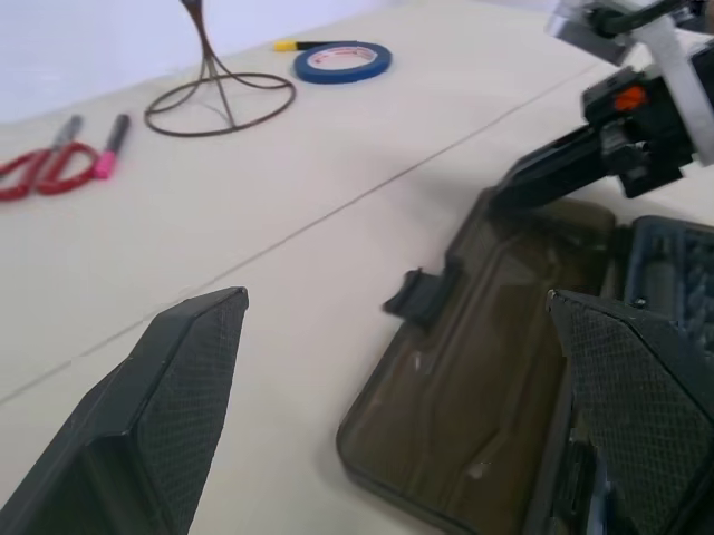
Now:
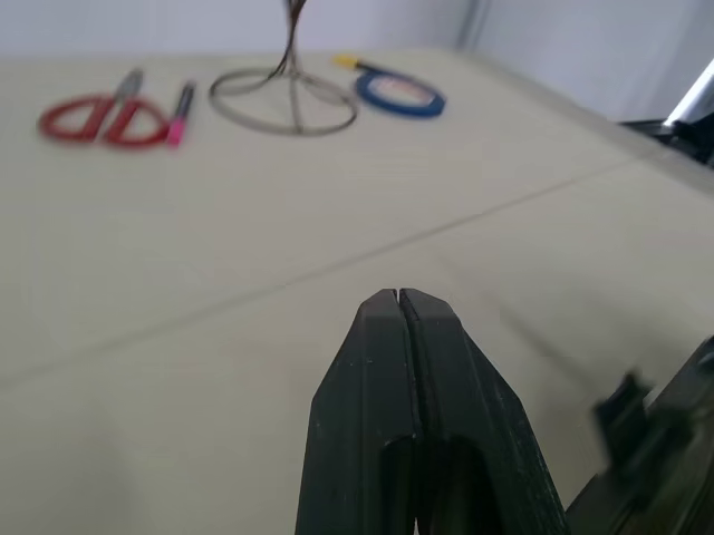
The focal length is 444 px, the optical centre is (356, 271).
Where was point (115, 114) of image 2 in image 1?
[49, 163]
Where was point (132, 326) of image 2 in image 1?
[54, 361]
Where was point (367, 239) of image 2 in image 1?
[303, 212]
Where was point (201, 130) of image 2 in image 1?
[135, 155]
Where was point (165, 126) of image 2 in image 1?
[96, 161]
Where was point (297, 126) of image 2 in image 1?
[231, 123]
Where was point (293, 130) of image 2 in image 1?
[229, 128]
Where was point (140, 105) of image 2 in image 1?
[74, 148]
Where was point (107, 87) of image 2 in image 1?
[45, 141]
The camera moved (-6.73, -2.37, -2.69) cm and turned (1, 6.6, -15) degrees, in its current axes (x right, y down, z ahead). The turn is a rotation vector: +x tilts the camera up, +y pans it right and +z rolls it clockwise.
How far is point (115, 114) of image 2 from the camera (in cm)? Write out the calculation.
Same point in image 1: (49, 163)
Lens distortion: small
Without the rotation = (49, 163) rotated by (-1, -6.6, 15) degrees = (12, 73)
Shift in x = 12 − 115 = -103 px
Pixels from centre = 12 − 356 = -344 px
Depth = (focal length × move right − pixels from centre × move ahead) ÷ shift = (444 × (-6.73) − (-344) × (-2.69)) ÷ (-103) = (-2988.12 − 925.36) ÷ (-103) = -3913.48 ÷ (-103) = 38.0 cm
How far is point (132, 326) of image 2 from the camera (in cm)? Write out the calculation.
Same point in image 1: (54, 361)
Lens distortion: small
Without the rotation = (54, 361) rotated by (-1, -6.6, 15) degrees = (-44, 282)
Shift in x = -44 − 132 = -176 px
Pixels from centre = -44 − 356 = -400 px
Depth = (focal length × move right − pixels from centre × move ahead) ÷ shift = (444 × (-6.73) − (-400) × (-2.69)) ÷ (-176) = (-2988.12 − 1076) ÷ (-176) = -4064.12 ÷ (-176) = 23.1 cm
